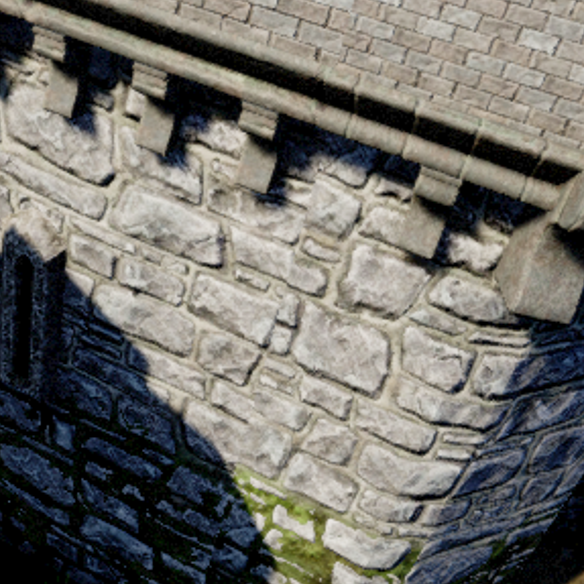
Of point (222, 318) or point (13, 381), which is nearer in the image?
point (222, 318)

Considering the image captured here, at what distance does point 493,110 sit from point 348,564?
5.58 metres

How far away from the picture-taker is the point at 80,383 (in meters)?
8.01

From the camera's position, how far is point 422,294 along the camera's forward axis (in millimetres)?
5757

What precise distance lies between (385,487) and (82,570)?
523cm

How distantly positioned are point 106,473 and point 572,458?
5.64 meters

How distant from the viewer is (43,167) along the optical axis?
6.57m

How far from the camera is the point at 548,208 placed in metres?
4.55

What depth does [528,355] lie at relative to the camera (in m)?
6.00

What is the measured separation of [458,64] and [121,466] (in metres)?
6.49

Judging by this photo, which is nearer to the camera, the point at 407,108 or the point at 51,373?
the point at 407,108

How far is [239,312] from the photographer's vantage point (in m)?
6.60

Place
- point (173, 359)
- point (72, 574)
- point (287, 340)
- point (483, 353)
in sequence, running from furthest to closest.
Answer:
point (72, 574), point (173, 359), point (287, 340), point (483, 353)

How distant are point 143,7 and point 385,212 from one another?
8.38 ft

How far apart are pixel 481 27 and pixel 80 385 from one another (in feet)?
20.2

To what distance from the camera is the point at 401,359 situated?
20.3 feet

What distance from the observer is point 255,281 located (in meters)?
6.34

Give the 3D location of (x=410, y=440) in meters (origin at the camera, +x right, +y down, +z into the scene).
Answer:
(1.16, 1.40, 6.64)

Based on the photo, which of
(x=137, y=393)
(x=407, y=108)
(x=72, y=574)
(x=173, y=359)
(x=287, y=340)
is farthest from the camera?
(x=72, y=574)

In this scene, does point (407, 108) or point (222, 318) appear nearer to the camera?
point (407, 108)

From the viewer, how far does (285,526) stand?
26.0ft

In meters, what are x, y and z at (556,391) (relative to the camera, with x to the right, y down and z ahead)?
(2.64, 0.95, 6.69)

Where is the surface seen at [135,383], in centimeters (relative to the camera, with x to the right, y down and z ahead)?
(-177, 98, 767)
